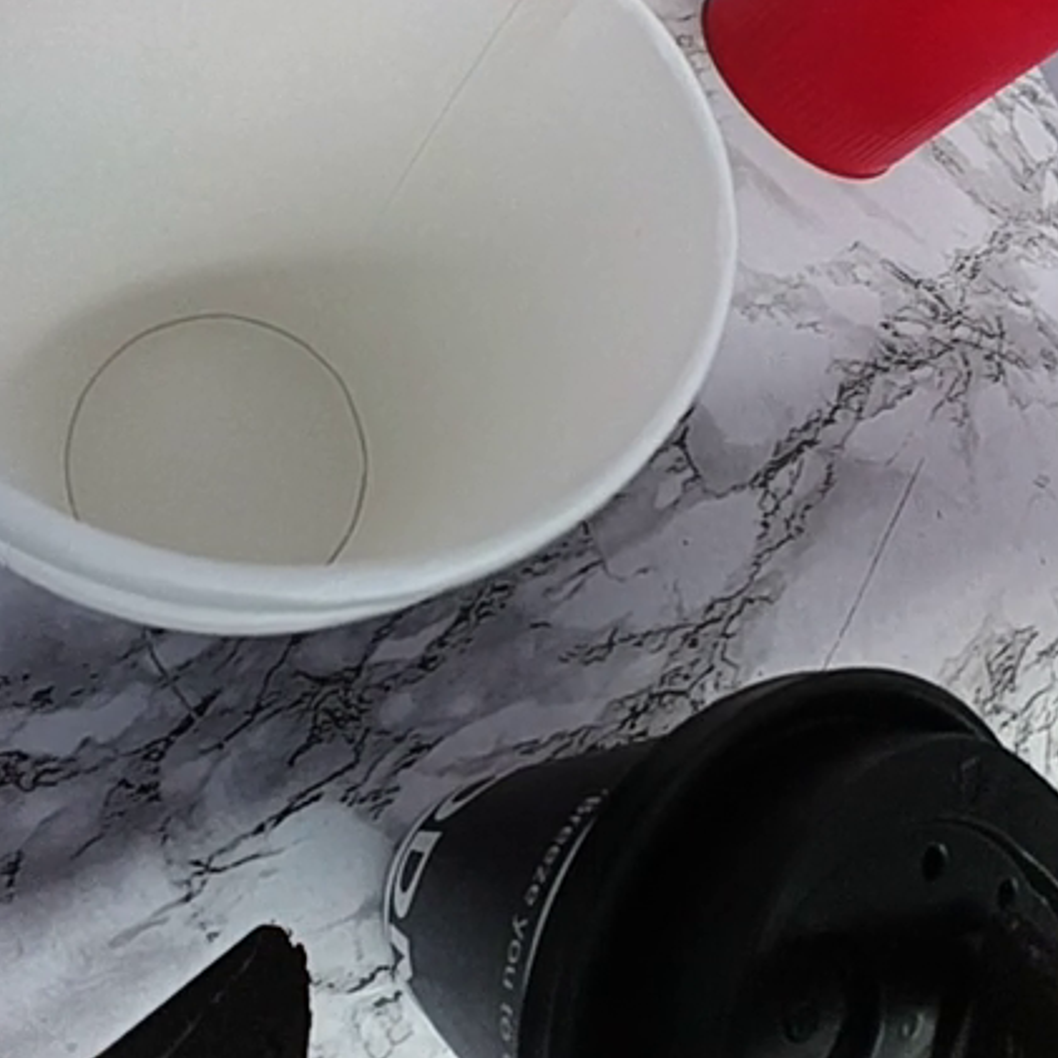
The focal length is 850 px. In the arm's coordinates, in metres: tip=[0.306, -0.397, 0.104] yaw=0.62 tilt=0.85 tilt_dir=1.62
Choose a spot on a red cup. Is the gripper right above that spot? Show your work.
Red cup: at (855, 31)
Going straight down, the gripper lands at: (636, 978)
Gap right in the image ≈ 0.117 m
Gap up in the image ≈ 0.253 m
Image right, in the arm's axes = (cos(yaw), sin(yaw)) = (cos(0.62), sin(0.62)) = (0.814, 0.581)
Image up, in the arm's axes = (-sin(yaw), cos(yaw)) = (-0.581, 0.814)
Move = gap right × image right + gap up × image up = 0.117 × (0.814, 0.581) + 0.253 × (-0.581, 0.814) = (-0.052, 0.274) m
Target = tip + move = (0.306, -0.397) + (-0.052, 0.274) = (0.254, -0.123) m
Length of the move = √((-0.052)² + 0.274²) = 0.279 m
Lined up (within 0.02 m)? 0.279 ≥ 0.02, so no
